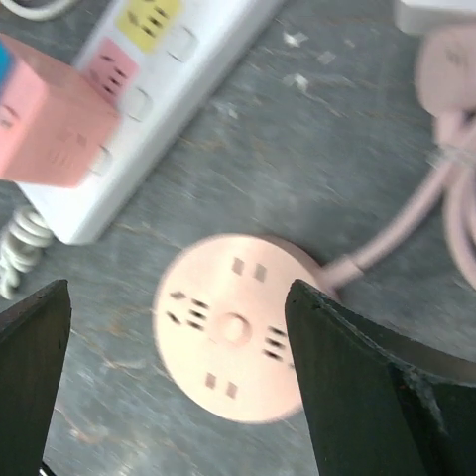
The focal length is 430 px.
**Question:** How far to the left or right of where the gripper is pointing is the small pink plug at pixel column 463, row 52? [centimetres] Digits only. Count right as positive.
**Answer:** 11.6

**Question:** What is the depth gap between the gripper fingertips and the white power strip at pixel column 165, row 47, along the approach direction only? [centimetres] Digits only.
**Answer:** 15.7

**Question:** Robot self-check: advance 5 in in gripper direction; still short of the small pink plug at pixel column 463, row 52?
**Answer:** no

